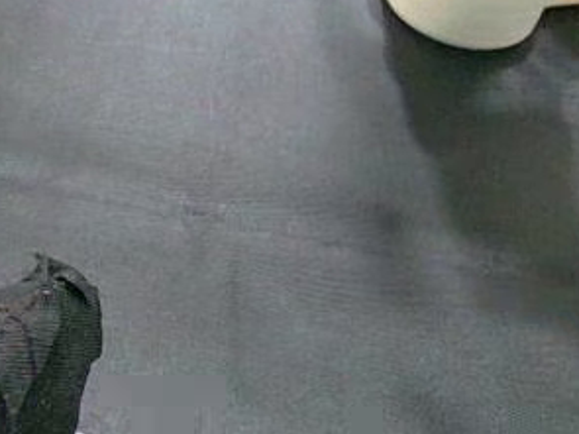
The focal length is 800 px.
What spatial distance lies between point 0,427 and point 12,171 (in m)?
0.138

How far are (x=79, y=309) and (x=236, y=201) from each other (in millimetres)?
117

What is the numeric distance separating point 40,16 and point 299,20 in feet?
0.277

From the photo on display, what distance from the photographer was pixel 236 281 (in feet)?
0.627

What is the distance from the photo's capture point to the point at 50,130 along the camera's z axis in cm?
21.0

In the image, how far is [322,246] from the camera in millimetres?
204

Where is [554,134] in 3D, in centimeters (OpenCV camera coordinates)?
(8.6, -2.6, 25.7)

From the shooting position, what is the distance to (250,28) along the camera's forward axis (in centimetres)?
26.1

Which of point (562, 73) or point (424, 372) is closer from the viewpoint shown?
point (424, 372)

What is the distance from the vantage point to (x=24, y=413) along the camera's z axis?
7.5cm

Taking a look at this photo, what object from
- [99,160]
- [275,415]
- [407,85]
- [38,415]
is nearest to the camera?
[38,415]

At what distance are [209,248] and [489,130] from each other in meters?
0.106

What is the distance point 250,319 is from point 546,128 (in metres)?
0.130

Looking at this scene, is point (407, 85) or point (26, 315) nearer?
point (26, 315)

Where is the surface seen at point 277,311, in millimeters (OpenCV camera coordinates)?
(-3, 22, 188)

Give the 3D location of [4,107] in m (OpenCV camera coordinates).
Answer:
(-0.076, -0.029, 0.212)

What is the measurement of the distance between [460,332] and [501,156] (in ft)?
0.237

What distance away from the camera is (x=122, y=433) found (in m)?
0.162

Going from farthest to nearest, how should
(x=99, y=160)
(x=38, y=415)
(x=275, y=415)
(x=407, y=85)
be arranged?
(x=407, y=85), (x=99, y=160), (x=275, y=415), (x=38, y=415)

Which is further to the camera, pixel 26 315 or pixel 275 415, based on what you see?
pixel 275 415

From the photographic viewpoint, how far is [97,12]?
24.9 cm

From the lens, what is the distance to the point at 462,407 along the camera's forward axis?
0.595 feet

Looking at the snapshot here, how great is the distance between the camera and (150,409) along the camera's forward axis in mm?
166
